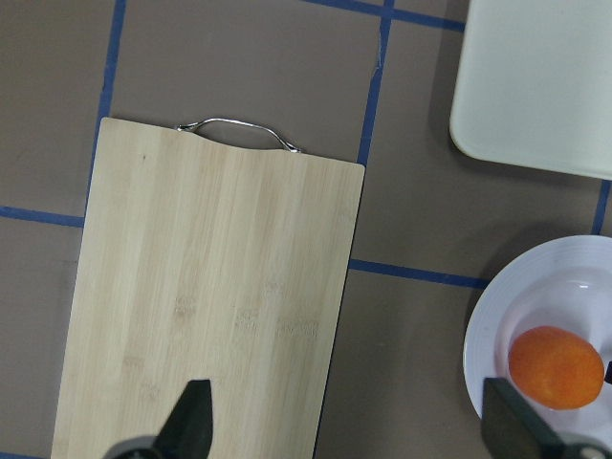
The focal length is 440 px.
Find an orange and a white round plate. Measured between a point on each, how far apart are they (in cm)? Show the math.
Orange: pixel (556, 365), depth: about 38.2 cm
White round plate: pixel (557, 286), depth: about 42.3 cm
Gap across the image: about 6.8 cm
Depth gap = 42.3 - 38.2 = 4.1 cm
Distance = sqrt(gap across the image^2 + depth gap^2) = sqrt(6.8^2 + 4.1^2) = 7.9 cm
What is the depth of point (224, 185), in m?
0.404
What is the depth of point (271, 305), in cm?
41.5
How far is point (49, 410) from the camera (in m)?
0.418
